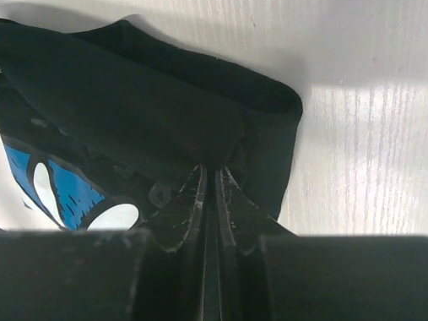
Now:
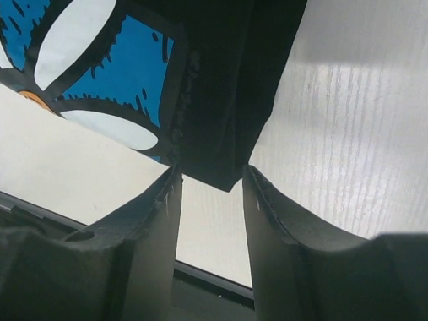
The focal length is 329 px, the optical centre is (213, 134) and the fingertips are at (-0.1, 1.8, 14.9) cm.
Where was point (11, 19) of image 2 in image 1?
[67, 205]
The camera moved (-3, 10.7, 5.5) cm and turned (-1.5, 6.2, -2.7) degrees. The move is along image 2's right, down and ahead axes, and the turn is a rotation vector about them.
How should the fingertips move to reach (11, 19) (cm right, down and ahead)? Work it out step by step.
In image 1: (67, 205)
Lens distortion: small
With the camera's turn undone = (67, 205) rotated by (1.5, -6.2, 2.7) degrees = (20, 192)
Parallax in y = 192 - 19 = 173 px
Pixels from centre = 192 - 134 = 58 px
Depth = (focal length × move down - pixels from centre × move ahead) / parallax = (329 × 10.7 - 58 × 5.5) / 173 = (3520.3 - 319) / 173 = 3201.3 / 173 = 18.5 cm
Right of the camera ≈ -11.6 cm
Down from the camera ≈ -6.6 cm
Offset = (right, down, depth) - fingertips = (-11.6, -6.6, 18.5) - (-0.1, 1.8, 14.9) = (-11.5, -8.4, 3.6) cm
If I closed now, would that point be between the fingertips? no
